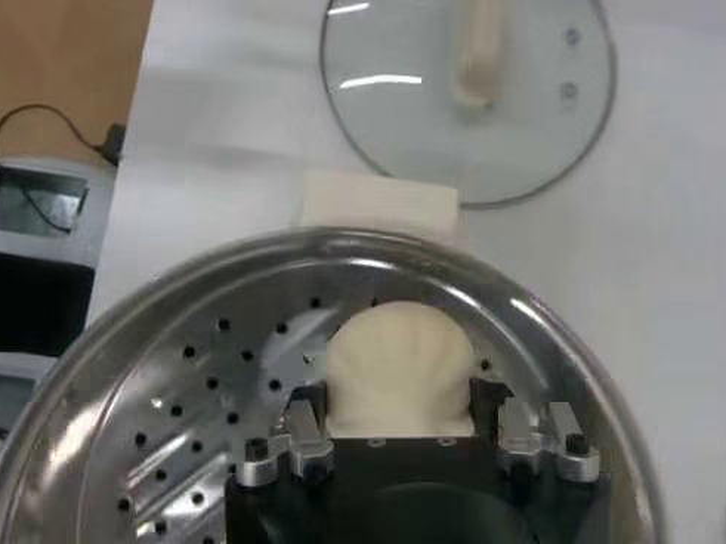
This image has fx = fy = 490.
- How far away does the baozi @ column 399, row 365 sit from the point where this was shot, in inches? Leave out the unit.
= 8.4
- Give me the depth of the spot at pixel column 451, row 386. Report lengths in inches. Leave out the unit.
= 8.3
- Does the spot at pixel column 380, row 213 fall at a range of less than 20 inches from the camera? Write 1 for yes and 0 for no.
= 1
